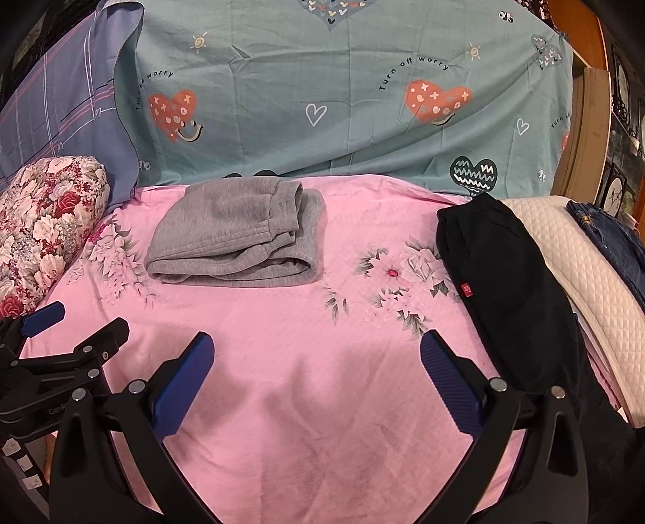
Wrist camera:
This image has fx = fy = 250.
Prompt: Depth to the spot at pixel (344, 323), please.
Response: Roughly 29.1 centimeters from the viewpoint.

Prompt: Between the spot at pixel (423, 456) and the spot at pixel (361, 397), what's closest to the camera?
Response: I'd say the spot at pixel (423, 456).

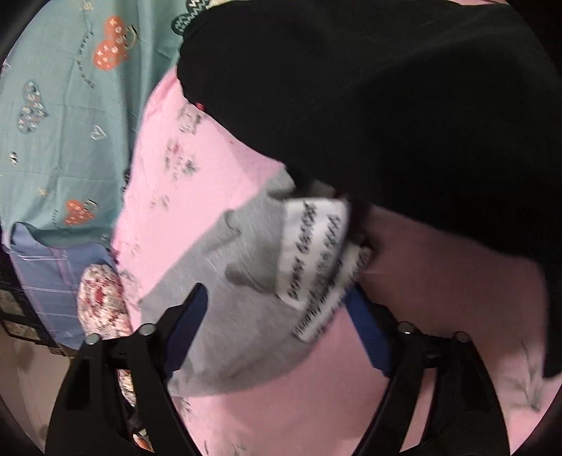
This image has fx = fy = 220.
Prompt: Depth to the spot at pixel (116, 281), please.
Response: Roughly 67.1 centimeters from the viewpoint.

Prompt: Between the spot at pixel (147, 72) and the spot at pixel (366, 207), what's closest to the camera?
Response: I'd say the spot at pixel (366, 207).

